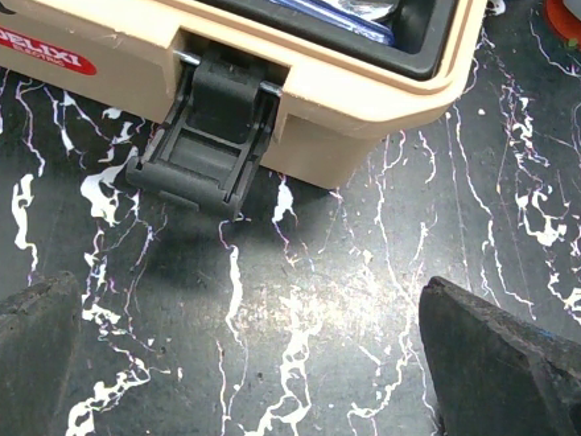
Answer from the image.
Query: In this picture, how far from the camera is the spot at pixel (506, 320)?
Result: 11.6 cm
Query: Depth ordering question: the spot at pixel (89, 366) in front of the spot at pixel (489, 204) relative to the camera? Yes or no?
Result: Yes
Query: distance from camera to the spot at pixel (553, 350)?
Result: 9.8 cm
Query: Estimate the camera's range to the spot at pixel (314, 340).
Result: 37.7 cm
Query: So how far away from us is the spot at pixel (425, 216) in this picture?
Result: 41.1 cm
